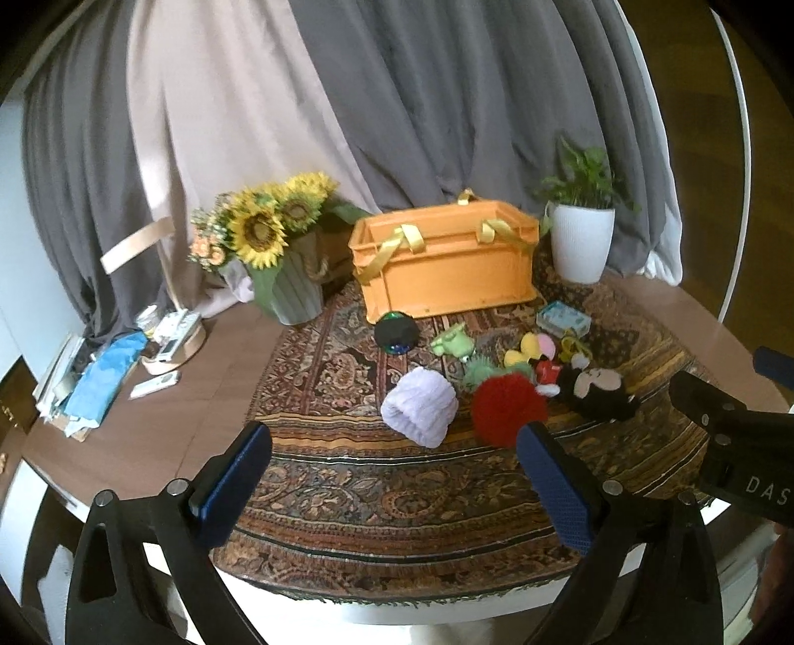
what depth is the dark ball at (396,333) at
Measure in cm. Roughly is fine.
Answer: It's roughly 40 cm from the lens.
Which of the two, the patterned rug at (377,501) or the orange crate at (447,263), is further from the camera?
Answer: The orange crate, by depth.
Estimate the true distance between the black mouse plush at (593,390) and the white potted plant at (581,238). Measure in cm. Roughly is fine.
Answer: Just about 34 cm.
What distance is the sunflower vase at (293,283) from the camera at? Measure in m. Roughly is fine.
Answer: Approximately 0.50 m.
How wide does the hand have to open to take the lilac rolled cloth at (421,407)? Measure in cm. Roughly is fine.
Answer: Something like 7 cm.
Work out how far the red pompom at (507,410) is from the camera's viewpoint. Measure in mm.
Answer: 266 mm or so.
